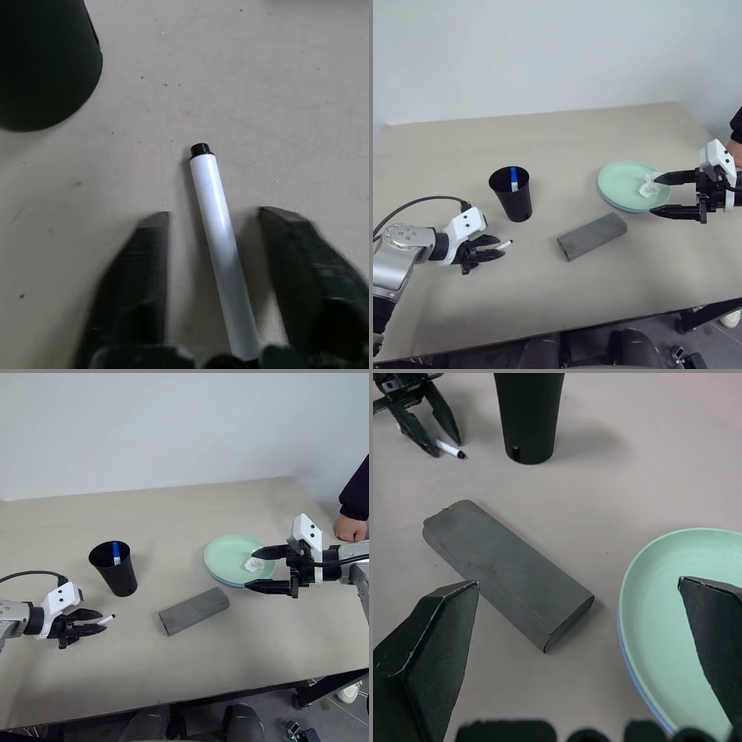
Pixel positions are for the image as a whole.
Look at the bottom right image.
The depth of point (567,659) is 20.9 cm.
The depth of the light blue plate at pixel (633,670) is 18.1 cm.
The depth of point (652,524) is 30.3 cm.
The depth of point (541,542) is 27.6 cm.
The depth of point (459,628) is 8.5 cm.
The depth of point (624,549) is 28.1 cm.
